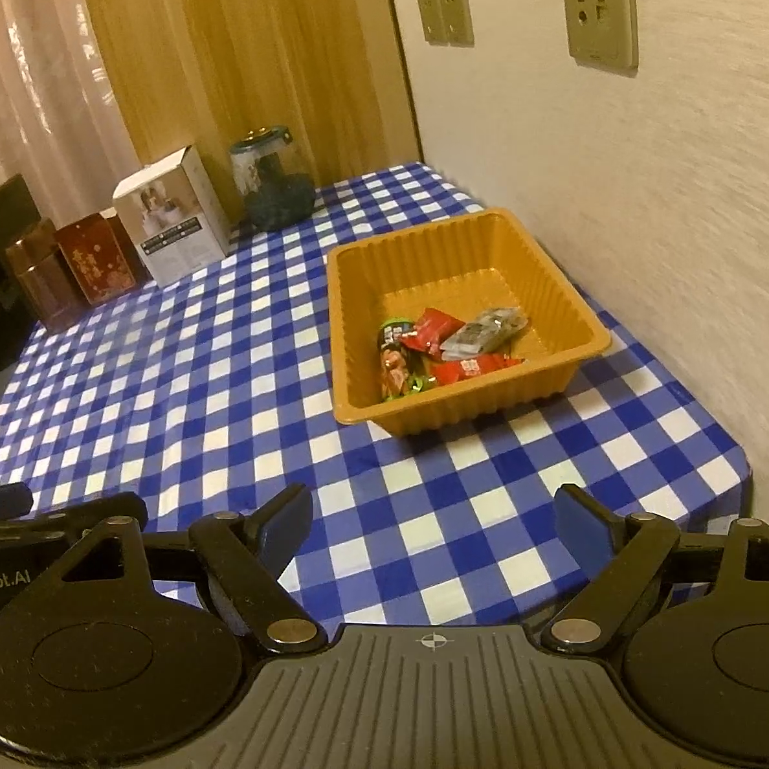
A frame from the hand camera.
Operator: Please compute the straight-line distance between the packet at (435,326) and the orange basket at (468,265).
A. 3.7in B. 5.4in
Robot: B.
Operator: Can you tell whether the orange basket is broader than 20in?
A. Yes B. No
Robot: B.
